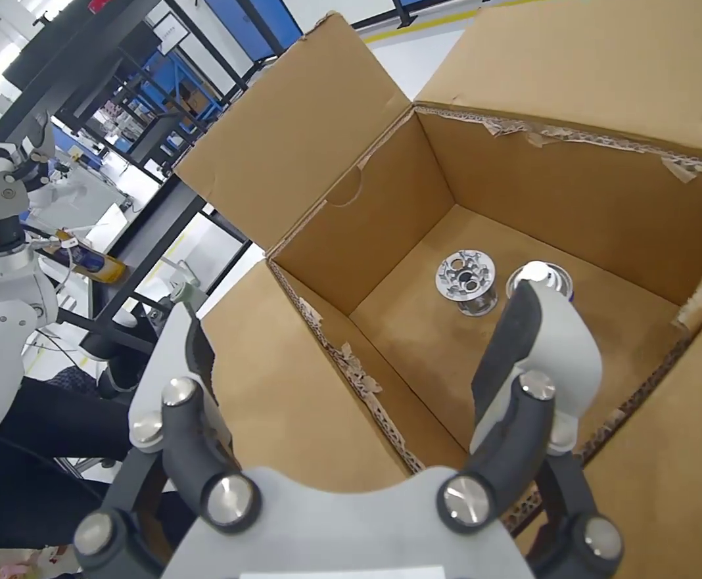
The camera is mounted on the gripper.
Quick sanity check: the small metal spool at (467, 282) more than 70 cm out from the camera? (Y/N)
N

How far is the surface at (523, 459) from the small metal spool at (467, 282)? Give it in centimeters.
26.4

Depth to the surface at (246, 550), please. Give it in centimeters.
5.8

